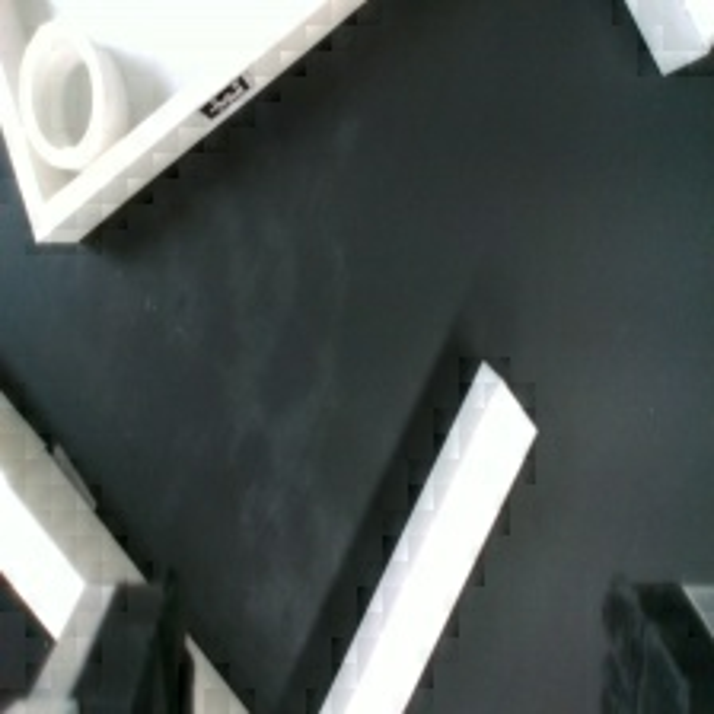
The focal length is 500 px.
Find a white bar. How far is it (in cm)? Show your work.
Position in the image: (489, 441)
Edge pixels: (403, 538), (469, 569)
Apparent size = sqrt((469 - 403)^2 + (569 - 538)^2) = 73 px
True size ≈ 3.2 cm
Distance from the camera = focal length * true size / apparent size = 500 * 3.2 / 73 = 21.9 cm
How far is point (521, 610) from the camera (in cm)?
25.6
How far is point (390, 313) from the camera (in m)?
0.243
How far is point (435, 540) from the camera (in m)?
0.215
